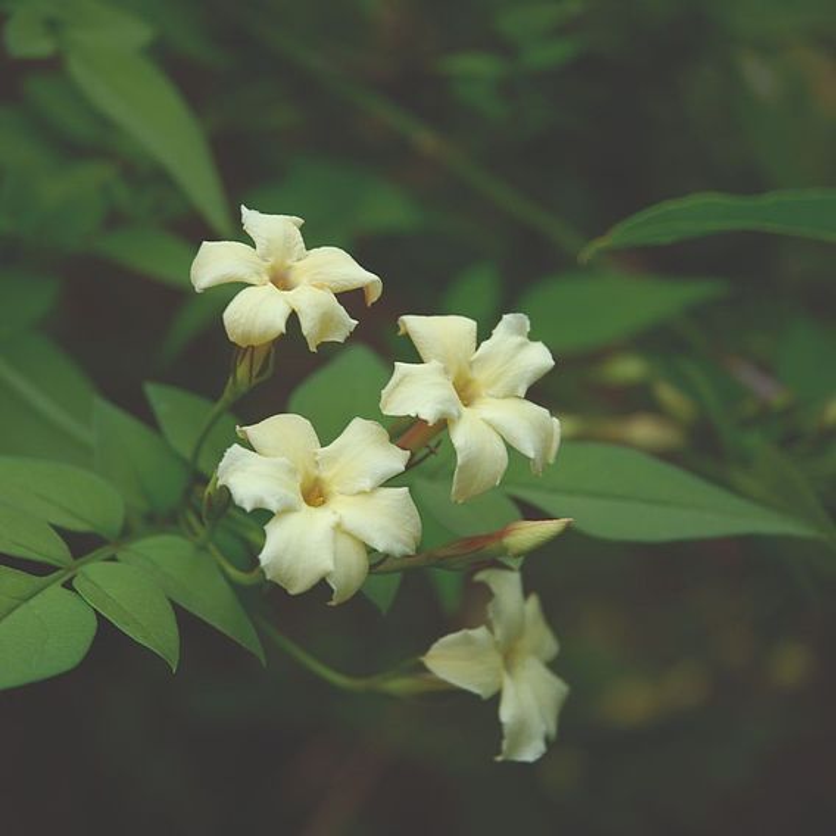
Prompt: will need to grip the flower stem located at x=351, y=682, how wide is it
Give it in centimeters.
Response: 0.2 centimeters

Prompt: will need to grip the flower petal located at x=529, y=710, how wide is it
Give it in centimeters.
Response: 0.7 centimeters

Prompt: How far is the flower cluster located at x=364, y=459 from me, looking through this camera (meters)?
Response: 0.212 meters

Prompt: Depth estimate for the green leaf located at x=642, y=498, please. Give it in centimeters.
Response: 24.0 centimeters

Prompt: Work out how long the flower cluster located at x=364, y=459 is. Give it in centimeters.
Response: 6.9 centimeters

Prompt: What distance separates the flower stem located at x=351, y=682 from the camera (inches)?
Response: 9.2 inches

